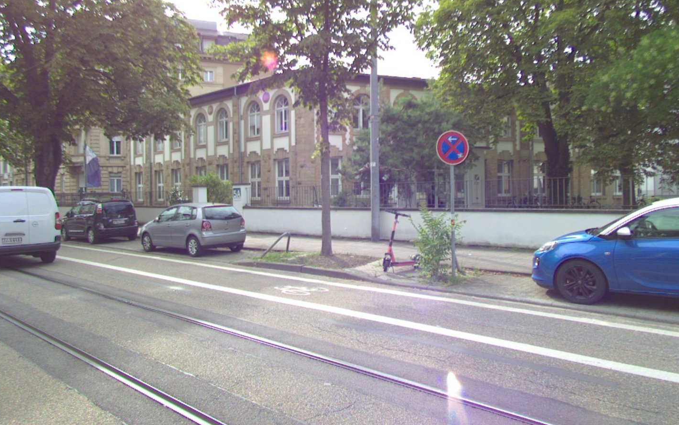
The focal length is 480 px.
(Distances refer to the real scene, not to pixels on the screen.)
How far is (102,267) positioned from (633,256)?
10.3 metres

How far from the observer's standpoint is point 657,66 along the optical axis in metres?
14.8

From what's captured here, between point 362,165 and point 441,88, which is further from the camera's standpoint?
point 441,88

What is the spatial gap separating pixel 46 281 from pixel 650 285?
32.7 feet

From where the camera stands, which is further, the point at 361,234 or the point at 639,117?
the point at 639,117

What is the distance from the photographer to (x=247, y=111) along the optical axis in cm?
2835

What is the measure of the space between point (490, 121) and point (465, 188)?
7.33 metres

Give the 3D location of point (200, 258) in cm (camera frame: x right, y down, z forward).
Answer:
(-378, 122, 1281)

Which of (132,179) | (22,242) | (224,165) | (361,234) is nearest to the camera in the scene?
(22,242)

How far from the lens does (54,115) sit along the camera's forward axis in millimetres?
21635

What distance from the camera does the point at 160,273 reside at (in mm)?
9915

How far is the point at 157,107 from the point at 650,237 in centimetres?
1765

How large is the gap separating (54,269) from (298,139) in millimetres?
16218

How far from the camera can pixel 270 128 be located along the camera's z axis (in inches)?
1061

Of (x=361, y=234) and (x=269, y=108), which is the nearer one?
(x=361, y=234)

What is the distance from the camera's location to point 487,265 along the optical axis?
994 centimetres

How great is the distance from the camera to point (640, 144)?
17.1 metres

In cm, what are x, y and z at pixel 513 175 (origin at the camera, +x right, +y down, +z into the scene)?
(1103, -229, 3064)

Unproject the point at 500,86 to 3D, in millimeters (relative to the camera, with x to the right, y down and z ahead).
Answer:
(6887, -5267, 20526)

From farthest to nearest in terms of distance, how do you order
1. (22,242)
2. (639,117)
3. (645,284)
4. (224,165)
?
(224,165)
(639,117)
(22,242)
(645,284)

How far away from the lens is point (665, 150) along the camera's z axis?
1627 centimetres

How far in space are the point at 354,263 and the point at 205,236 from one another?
4551 millimetres

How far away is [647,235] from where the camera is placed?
6484mm
